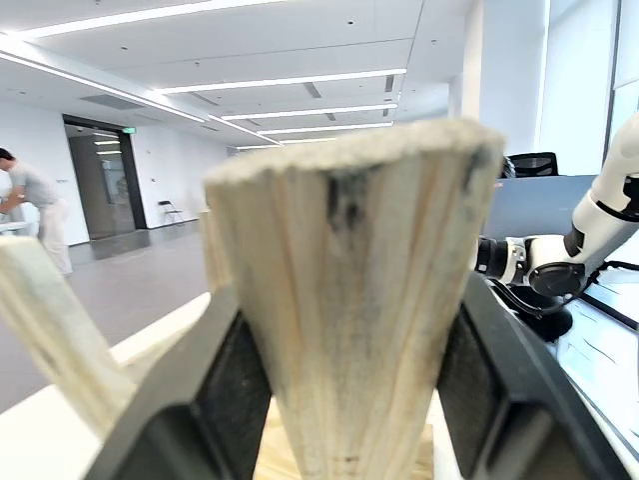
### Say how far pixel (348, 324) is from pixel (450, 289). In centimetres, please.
2.1 cm

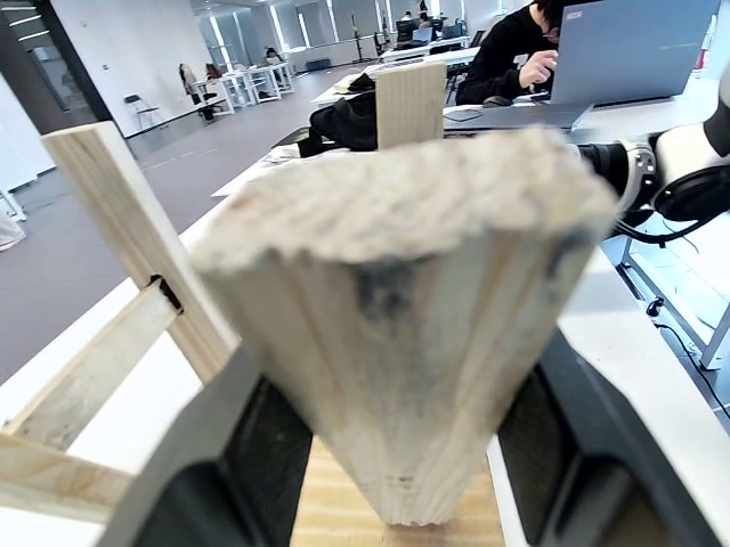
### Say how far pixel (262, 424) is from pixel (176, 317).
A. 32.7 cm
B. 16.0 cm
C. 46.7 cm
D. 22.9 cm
B. 16.0 cm

